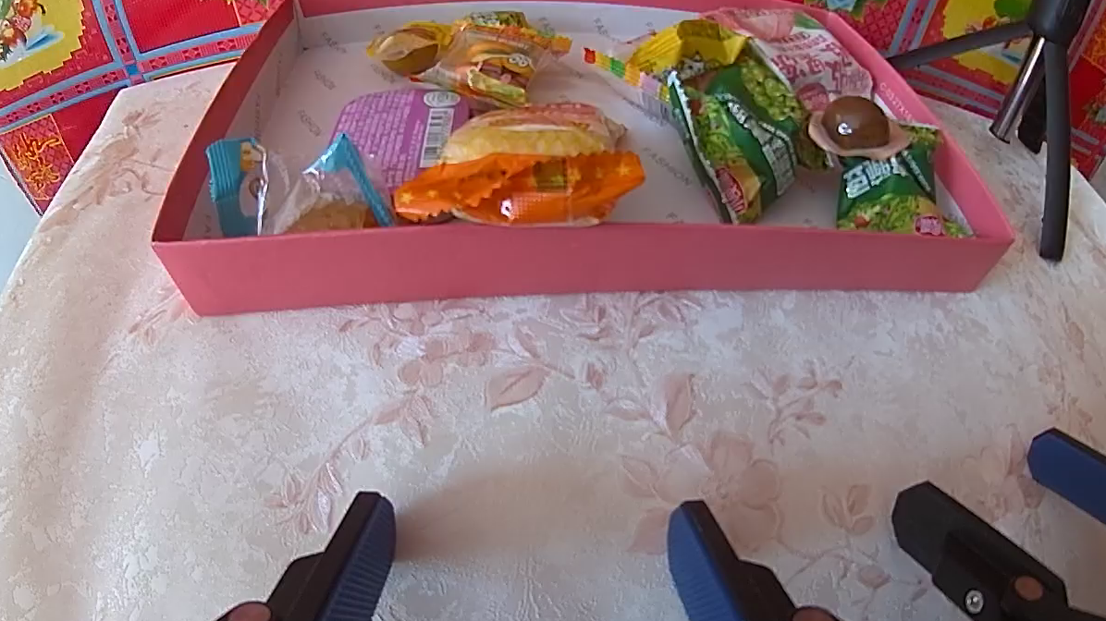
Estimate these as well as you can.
Is the claim 'the brown sweet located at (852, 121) is not on the right side of the photo' correct?
No.
In which direction, rightward or leftward from the camera, would a sideways sweep of the orange packet located at (502, 188) bring it into contact with the brown sweet?
Rightward.
